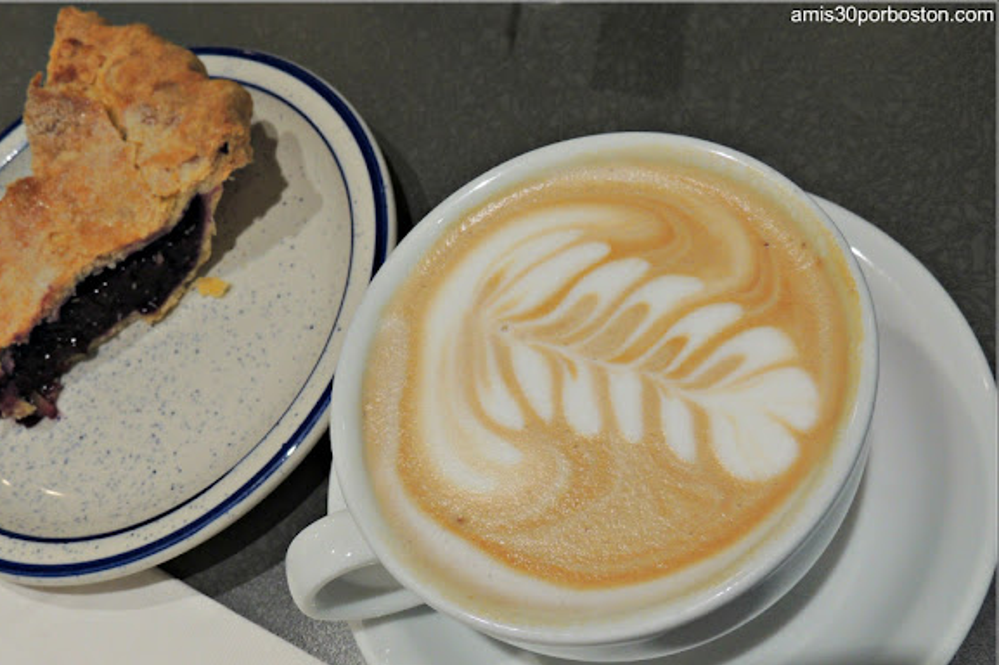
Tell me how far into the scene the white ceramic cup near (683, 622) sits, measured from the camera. I'd estimate 10.1 in.
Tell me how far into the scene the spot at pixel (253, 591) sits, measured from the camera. I'd estimate 14.4 in.
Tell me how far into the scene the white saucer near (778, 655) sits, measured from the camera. I'd estimate 11.5 in.
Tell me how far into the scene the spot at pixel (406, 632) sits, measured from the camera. I'd estimate 12.3 in.
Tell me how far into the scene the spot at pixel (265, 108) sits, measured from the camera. I'd estimate 17.0 in.
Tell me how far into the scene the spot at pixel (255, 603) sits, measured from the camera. I'd estimate 14.4 in.
